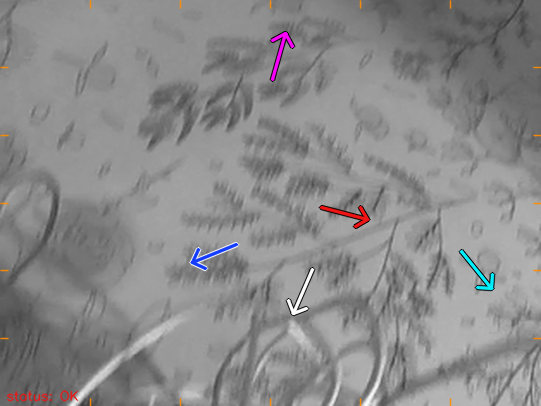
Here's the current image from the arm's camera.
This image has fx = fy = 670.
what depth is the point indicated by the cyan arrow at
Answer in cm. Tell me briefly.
Roughly 23.2 centimetres from the viewpoint.
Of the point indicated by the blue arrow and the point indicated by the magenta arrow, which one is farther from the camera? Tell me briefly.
The point indicated by the magenta arrow is more distant.
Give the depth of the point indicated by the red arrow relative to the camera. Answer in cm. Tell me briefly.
Its depth is about 23.1 centimetres.
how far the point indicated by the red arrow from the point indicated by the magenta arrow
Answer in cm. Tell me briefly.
It's about 8.4 centimetres.
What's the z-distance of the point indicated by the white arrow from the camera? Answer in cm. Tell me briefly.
I'd estimate 20.2 centimetres.
